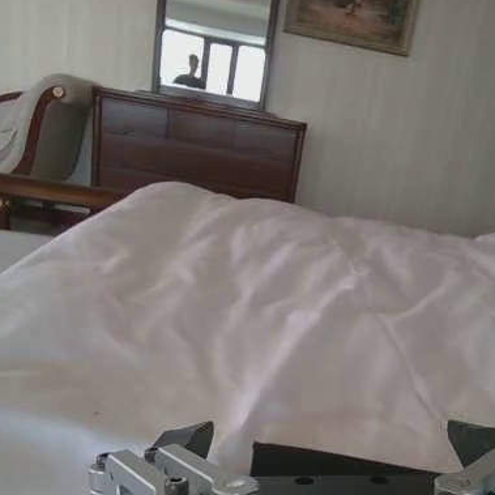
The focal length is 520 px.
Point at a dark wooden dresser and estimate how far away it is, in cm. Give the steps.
Location: (242, 153)
Endpoints: (94, 137), (299, 163)
Span in pixels = sqrt((299 - 94)**2 + (163 - 137)**2) = 207 px
Actual span ~ 113.1 cm
Distance from the camera = focal length * actual span / span in pixels = 520 * 113.1 / 207 = 284.1 cm
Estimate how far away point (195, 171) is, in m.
2.890
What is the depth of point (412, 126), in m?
3.402
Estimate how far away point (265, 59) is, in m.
3.129
